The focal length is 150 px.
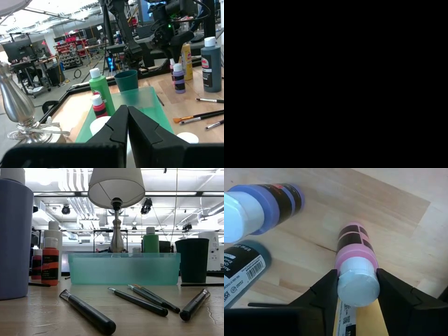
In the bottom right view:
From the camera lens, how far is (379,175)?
0.493ft

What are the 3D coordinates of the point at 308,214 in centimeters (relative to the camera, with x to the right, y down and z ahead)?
(-3.2, -4.3, 17.7)

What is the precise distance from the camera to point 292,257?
8.05 inches

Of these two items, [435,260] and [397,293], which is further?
[435,260]

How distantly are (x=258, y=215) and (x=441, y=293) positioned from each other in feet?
0.782

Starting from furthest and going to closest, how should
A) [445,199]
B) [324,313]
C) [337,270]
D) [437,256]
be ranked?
[437,256]
[445,199]
[337,270]
[324,313]

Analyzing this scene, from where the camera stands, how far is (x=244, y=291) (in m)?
0.156

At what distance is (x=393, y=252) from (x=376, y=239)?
28mm

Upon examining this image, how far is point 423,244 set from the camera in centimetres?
17.6

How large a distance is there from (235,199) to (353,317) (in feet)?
0.342

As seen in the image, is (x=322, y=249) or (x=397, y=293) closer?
(x=397, y=293)

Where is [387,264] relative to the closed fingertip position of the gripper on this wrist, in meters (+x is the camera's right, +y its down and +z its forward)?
(0.051, -0.002, 0.084)

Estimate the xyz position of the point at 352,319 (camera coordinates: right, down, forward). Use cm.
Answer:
(1.2, 4.9, 10.9)

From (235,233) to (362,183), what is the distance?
0.125 metres

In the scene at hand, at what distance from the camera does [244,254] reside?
0.168 m

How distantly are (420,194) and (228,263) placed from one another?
0.206 m

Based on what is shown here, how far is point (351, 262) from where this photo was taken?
0.329 ft

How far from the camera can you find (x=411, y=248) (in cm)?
18.0

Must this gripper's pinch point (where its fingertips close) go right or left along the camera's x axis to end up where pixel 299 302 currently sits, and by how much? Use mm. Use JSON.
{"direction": "left", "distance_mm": 32}

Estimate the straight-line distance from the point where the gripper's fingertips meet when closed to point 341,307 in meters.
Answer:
0.036

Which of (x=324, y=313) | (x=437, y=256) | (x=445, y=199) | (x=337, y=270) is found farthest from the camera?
(x=437, y=256)

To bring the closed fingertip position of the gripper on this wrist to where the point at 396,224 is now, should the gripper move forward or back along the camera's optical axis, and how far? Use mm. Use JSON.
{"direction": "forward", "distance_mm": 61}

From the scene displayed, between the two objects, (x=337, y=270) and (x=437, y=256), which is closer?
(x=337, y=270)

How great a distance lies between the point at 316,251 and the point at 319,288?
0.411 ft

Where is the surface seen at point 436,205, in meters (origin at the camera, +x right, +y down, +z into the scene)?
(0.110, -0.050, 0.156)

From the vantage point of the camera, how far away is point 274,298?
9.48 inches

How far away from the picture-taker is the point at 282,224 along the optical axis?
0.610ft
